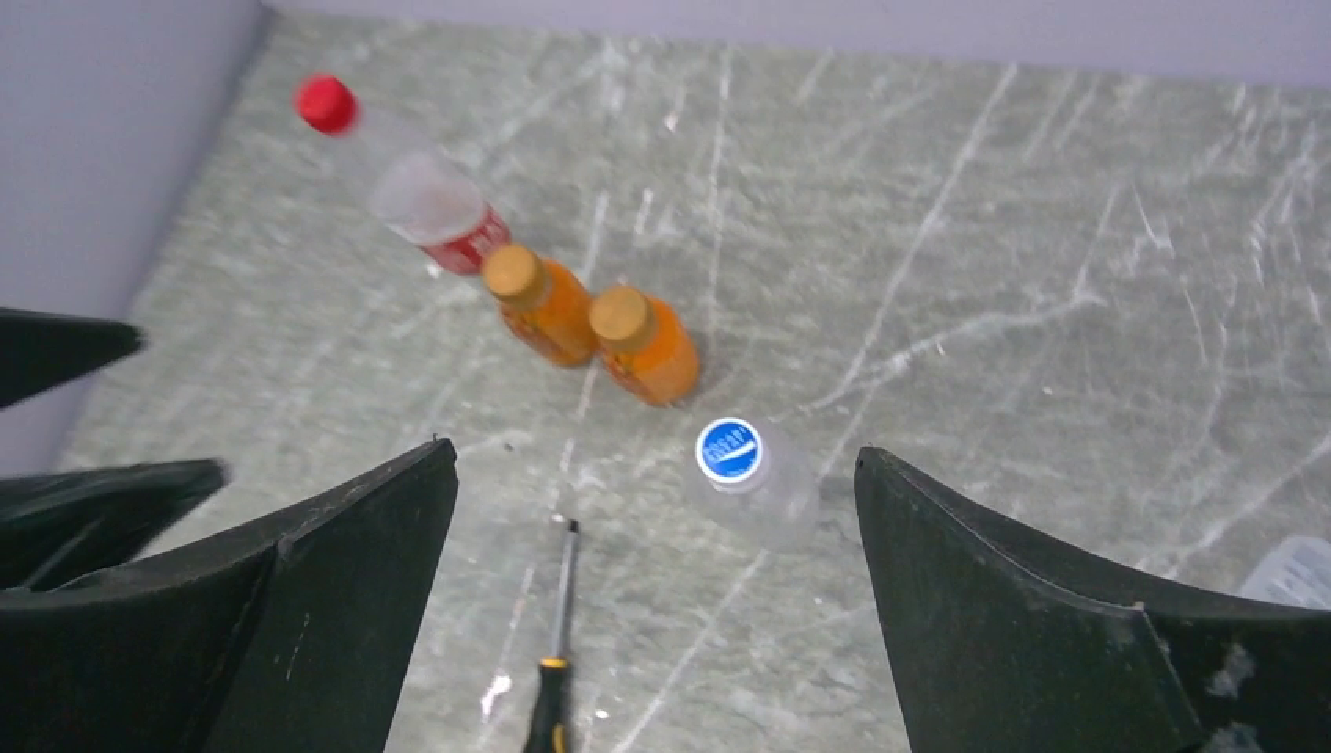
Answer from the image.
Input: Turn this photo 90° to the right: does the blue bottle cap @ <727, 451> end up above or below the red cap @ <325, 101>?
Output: Below
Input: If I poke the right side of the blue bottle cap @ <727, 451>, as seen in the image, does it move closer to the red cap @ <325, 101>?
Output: Yes
